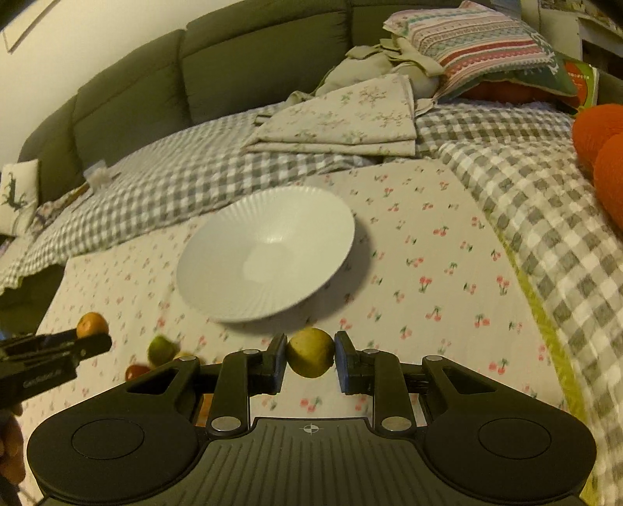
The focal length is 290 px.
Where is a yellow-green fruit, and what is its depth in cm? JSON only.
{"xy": [310, 350], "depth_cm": 12.2}
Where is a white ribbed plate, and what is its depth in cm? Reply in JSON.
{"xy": [263, 253], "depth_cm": 35.7}
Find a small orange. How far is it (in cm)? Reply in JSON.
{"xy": [92, 324], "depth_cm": 18.5}
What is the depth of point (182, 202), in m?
0.469
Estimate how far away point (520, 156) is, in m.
0.277
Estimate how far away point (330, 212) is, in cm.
33.2
